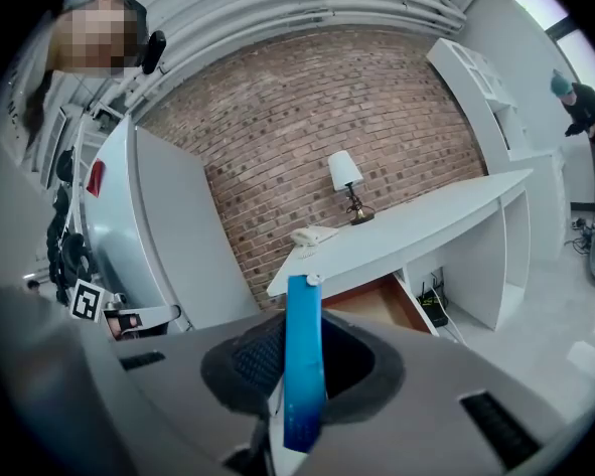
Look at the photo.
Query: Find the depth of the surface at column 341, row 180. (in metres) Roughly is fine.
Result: 0.70 metres
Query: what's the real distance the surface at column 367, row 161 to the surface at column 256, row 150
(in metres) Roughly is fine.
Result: 0.69 metres
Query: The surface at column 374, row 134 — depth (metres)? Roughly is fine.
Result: 0.78 metres
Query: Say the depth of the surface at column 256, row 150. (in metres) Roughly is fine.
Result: 0.86 metres
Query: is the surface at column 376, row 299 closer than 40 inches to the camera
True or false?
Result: true
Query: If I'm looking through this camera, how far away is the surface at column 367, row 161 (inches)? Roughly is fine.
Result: 32 inches
